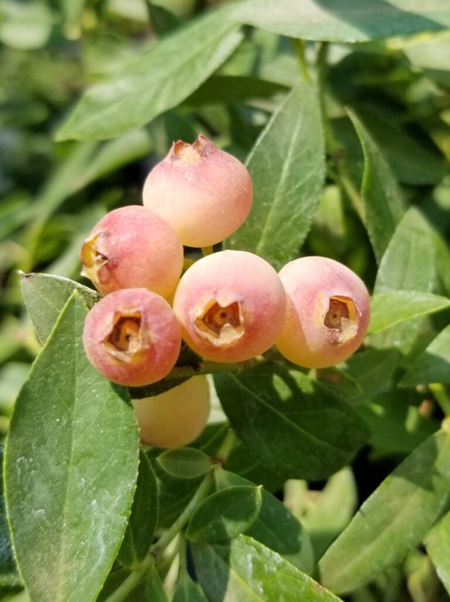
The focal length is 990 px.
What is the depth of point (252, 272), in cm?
11.4
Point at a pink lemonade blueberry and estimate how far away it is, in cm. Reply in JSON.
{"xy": [199, 191], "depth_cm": 12.2}
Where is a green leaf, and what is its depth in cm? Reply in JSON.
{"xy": [285, 180], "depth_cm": 15.2}
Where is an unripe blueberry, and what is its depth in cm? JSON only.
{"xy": [230, 306], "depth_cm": 11.3}
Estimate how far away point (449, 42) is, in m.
0.190
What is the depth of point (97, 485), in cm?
12.2
